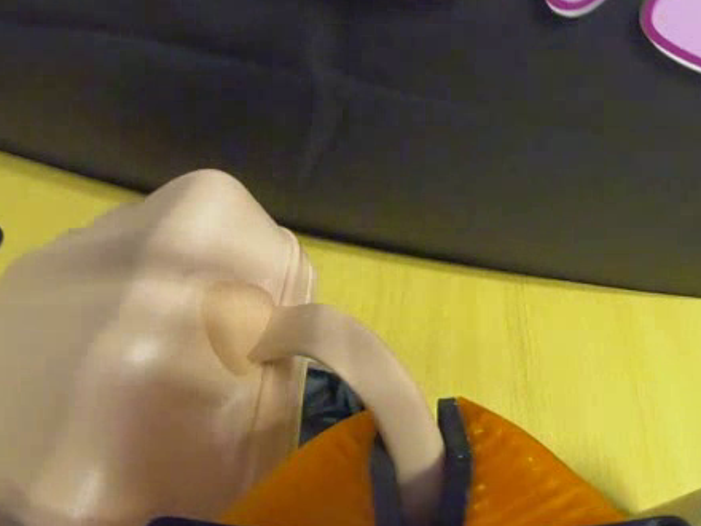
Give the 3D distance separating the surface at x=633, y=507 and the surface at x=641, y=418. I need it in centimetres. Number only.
11.0

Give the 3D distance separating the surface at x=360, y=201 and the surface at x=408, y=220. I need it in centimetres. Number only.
4.8

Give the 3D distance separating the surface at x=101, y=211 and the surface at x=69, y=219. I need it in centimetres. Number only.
4.0

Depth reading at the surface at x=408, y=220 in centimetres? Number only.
44.3

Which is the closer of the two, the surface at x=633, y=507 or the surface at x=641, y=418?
surface at x=633, y=507

